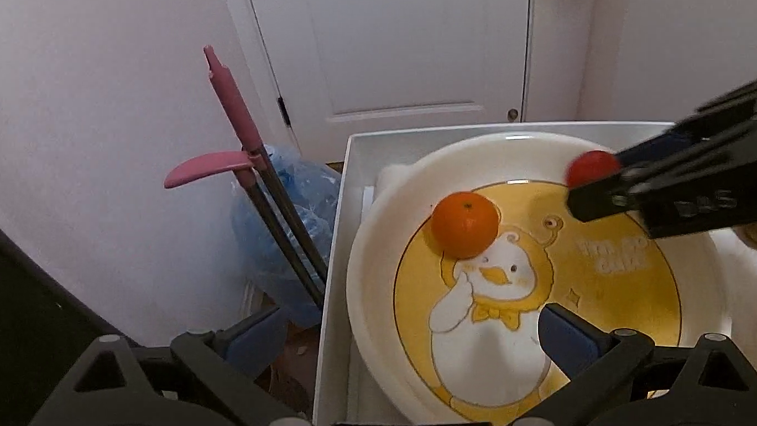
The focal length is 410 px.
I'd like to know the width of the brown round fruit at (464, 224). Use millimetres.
36

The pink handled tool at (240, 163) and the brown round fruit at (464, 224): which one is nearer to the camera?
brown round fruit

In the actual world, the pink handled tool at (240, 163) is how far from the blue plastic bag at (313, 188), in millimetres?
407

